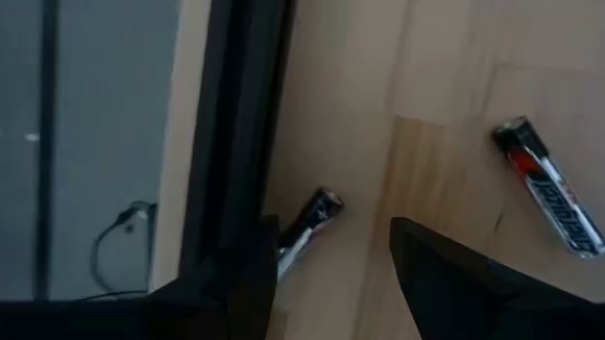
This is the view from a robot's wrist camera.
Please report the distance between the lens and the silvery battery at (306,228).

11.3 cm

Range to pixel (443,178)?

10.5 cm

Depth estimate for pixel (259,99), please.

10.2 cm

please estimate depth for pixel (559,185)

9.0 cm

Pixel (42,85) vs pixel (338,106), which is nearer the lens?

Pixel (338,106)

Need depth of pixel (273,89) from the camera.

10.7 cm

